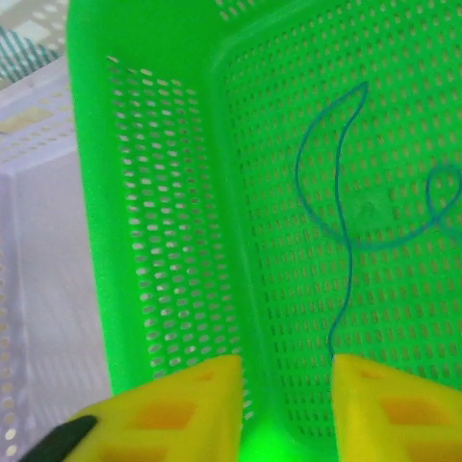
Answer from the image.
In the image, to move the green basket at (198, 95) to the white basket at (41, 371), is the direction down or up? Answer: down
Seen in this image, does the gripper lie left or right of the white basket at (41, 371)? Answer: right
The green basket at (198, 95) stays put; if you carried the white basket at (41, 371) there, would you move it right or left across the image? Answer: right
